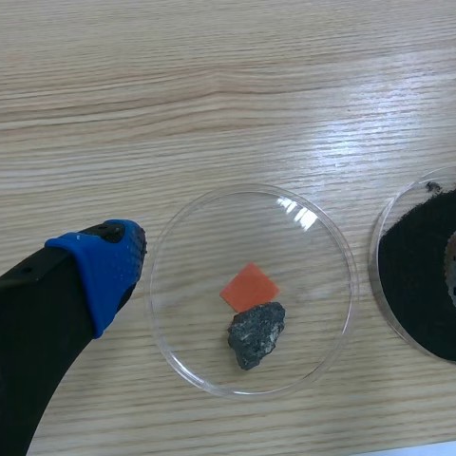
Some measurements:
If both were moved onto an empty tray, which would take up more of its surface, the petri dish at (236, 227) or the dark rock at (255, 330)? The petri dish.
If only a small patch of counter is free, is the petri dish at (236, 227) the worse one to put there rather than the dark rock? Yes.
